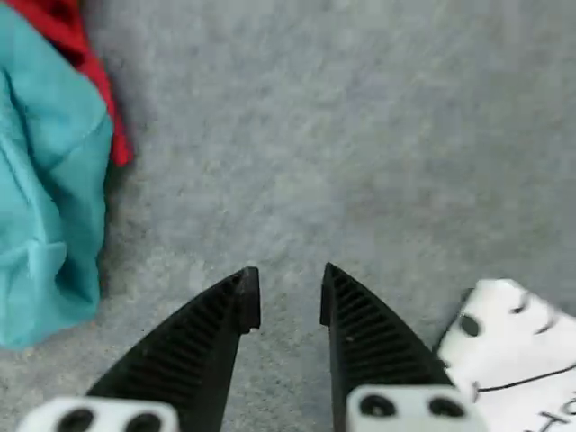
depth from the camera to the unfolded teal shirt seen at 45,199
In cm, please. 14.7 cm
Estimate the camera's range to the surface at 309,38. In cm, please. 16.8 cm
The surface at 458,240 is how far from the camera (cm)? 19.4 cm
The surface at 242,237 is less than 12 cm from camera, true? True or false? false
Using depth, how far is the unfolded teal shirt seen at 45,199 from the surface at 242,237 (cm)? 7.9 cm
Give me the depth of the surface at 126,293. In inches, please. 7.5 in
